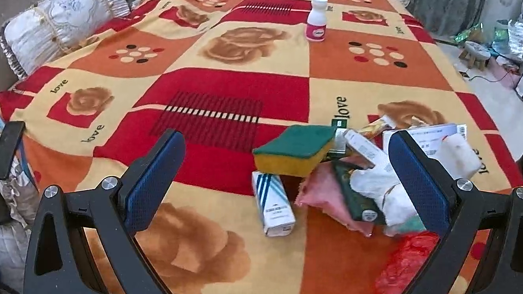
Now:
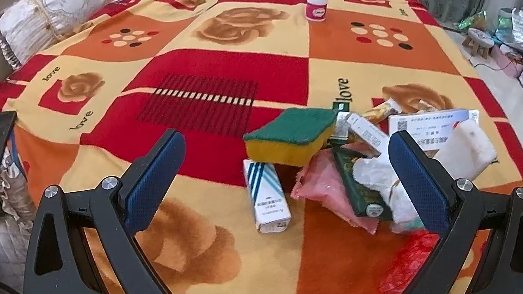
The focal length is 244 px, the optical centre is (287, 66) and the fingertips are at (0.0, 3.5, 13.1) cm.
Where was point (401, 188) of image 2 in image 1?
[393, 194]
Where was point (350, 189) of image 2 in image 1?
[347, 197]
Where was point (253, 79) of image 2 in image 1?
[258, 98]
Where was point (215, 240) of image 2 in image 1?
[227, 243]
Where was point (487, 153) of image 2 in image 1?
[472, 164]
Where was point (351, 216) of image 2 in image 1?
[348, 220]
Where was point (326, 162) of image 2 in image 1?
[326, 174]
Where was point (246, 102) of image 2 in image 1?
[252, 120]
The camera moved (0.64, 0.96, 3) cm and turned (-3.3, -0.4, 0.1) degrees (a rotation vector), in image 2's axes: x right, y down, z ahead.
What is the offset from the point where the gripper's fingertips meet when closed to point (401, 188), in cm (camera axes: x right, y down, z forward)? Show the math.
In image 1: (393, 194)
Lens distortion: too large to triangulate
Depth: about 17.0 cm
Right of the camera: about 9.6 cm
Down from the camera: about 10.2 cm
Offset = (right, down, depth) - fingertips = (9.6, 10.2, 17.0) - (0.0, 3.5, 13.1) = (9.6, 6.7, 3.9) cm
Between the fingers? no
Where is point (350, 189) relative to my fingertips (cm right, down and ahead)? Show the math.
In image 1: (347, 197)
Lens distortion: too large to triangulate
Depth: about 20.2 cm
Right of the camera: about 5.9 cm
Down from the camera: about 11.4 cm
Offset = (right, down, depth) - fingertips = (5.9, 11.4, 20.2) - (0.0, 3.5, 13.1) = (5.9, 7.9, 7.1) cm
Between the fingers? no
